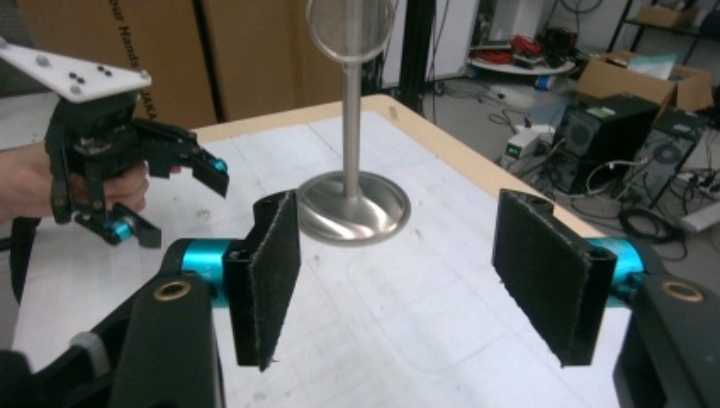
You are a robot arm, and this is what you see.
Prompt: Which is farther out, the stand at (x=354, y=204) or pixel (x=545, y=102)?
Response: pixel (x=545, y=102)

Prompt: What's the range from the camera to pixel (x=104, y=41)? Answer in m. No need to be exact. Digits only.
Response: 1.52

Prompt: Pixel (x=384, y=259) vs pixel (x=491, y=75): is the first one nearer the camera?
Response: yep

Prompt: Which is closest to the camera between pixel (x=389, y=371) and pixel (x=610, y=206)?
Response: pixel (x=389, y=371)

